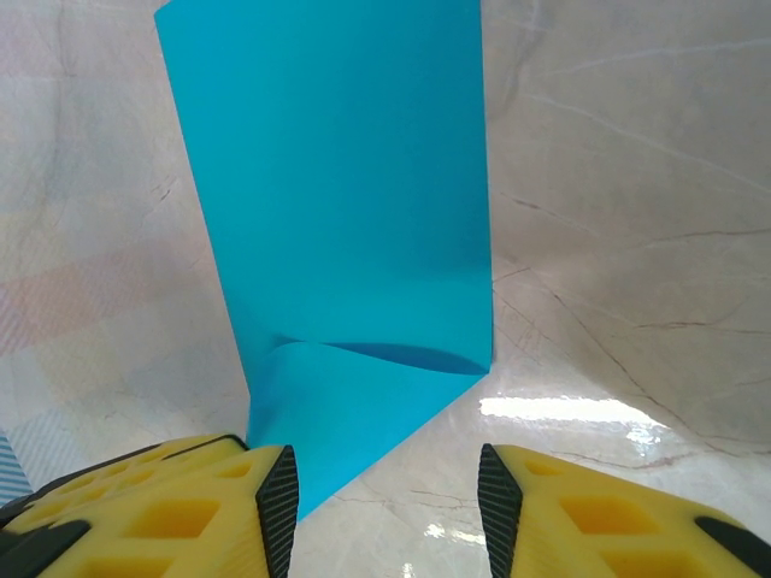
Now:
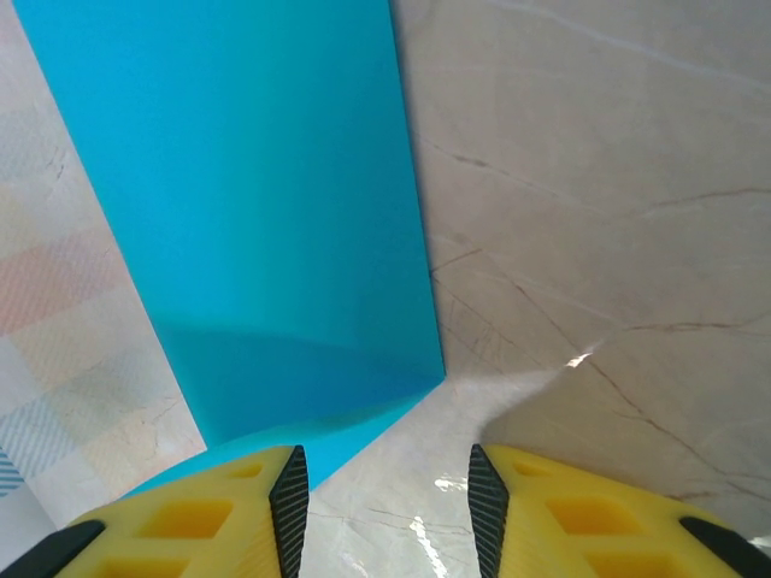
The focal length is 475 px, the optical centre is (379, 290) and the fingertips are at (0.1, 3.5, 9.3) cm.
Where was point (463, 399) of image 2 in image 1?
[505, 385]
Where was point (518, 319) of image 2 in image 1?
[554, 320]
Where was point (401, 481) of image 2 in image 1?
[444, 461]
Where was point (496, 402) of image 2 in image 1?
[532, 386]
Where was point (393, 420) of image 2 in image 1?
[443, 406]
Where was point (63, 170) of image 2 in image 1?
[168, 194]
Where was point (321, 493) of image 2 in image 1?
[365, 478]
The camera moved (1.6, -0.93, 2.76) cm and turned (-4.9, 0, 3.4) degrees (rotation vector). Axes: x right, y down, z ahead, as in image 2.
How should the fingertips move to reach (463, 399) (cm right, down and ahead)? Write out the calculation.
Same point in image 1: (505, 385)
Lens distortion: small
Corrected for the turn = (505, 385) rotated by (4.9, 0, -3.4) degrees = (508, 336)
Parallax in y = 336 - 399 = -63 px
Pixels from centre = 336 - 290 = 46 px
Depth = (focal length · move down - pixels from centre · move ahead) / parallax = (475 · (-0.93) - 46 · 2.76) / (-63) = (-441.75 - 126.96) / (-63) = -568.71 / (-63) = 9.0 cm
Right of the camera = (x - centre x) · depth / focal length = (463 - 379) · 9.0 / 475 = 1.6 cm
Down from the camera = (y - centre y) · depth / focal length = (399 - 290) · 9.0 / 475 = 2.1 cm
From the fingertips = (right, down, depth) - fingertips = (1.6, 2.1, 9.0) - (0.1, 3.5, 9.3) = (1.5, -1.4, -0.3) cm
Between the fingers? maybe
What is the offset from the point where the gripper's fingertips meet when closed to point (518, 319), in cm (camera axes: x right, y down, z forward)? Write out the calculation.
Same point in image 1: (554, 320)
Lens distortion: small
Corrected for the turn = (554, 320) rotated by (4.9, 0, -3.4) degrees = (554, 269)
Parallax in y = 269 - 319 = -50 px
Pixels from centre = 269 - 290 = -21 px
Depth = (focal length · move down - pixels from centre · move ahead) / parallax = (475 · (-0.93) - (-21) · 2.76) / (-50) = (-441.75 - (-57.96)) / (-50) = -383.79 / (-50) = 7.7 cm
Right of the camera = (x - centre x) · depth / focal length = (518 - 379) · 7.7 / 475 = 2.3 cm
Down from the camera = (y - centre y) · depth / focal length = (319 - 290) · 7.7 / 475 = 0.5 cm
From the fingertips = (right, down, depth) - fingertips = (2.3, 0.5, 7.7) - (0.1, 3.5, 9.3) = (2.2, -3.0, -1.6) cm
Between the fingers? no
